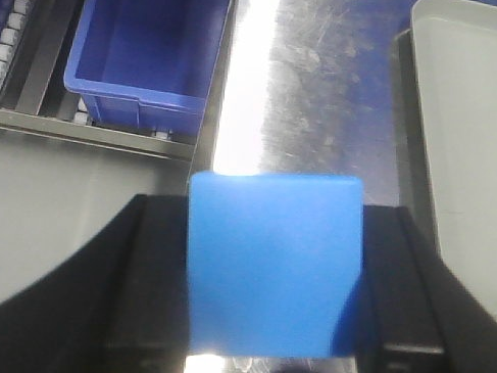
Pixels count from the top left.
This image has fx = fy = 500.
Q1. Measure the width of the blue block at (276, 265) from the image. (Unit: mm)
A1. 34 mm

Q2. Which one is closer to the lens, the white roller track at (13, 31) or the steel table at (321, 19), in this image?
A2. The steel table

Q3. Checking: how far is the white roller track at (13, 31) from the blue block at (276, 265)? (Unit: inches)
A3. 39.4 in

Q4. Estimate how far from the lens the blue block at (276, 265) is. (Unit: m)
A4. 0.097 m

